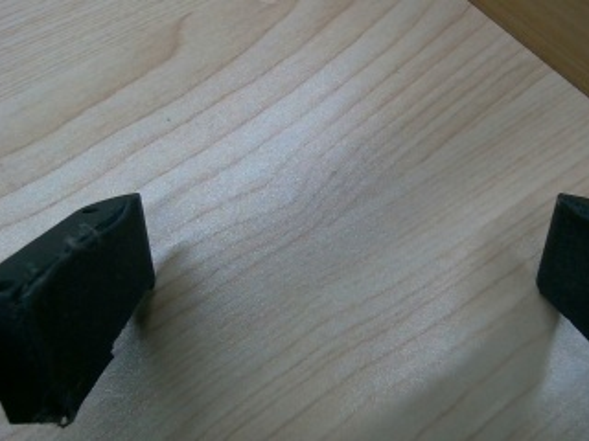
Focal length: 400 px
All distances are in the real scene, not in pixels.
How far apart, point to point, are the spot at <538, 269> and the spot at <411, 298>? Reply in plain English.
The actual distance between the spot at <538, 269> and the spot at <411, 298> is close to 1.2 inches.
camera to the spot at <420, 248> distance pls
Reply in plain English.
The spot at <420, 248> is at a depth of 3.8 inches.
What's the camera depth reading for the spot at <91, 166>? Reply in plain English.
Seen from the camera, the spot at <91, 166> lies at a depth of 4.3 inches.
How far is the spot at <387, 43> from where the picture was taken? Reply in plain English.
The spot at <387, 43> is at a depth of 4.8 inches.
Which is farther away in this picture, the spot at <24, 109> or the spot at <13, 335>? Reply in plain English.
Between the spot at <24, 109> and the spot at <13, 335>, the one lying at greater depth is the spot at <24, 109>.
How far into the scene is the spot at <538, 269>, counting from the camera? Reply in plain English.
From the viewpoint of this photo, the spot at <538, 269> is 3.6 inches away.
What distance is the spot at <411, 298> from the camera at? Reply in plain English.
The spot at <411, 298> has a depth from the camera of 3.6 inches.
How long would a straight line from the spot at <24, 109> to the spot at <387, 43> be? Reply in plain English.
The 3D distance between the spot at <24, 109> and the spot at <387, 43> comes to 4.3 inches.
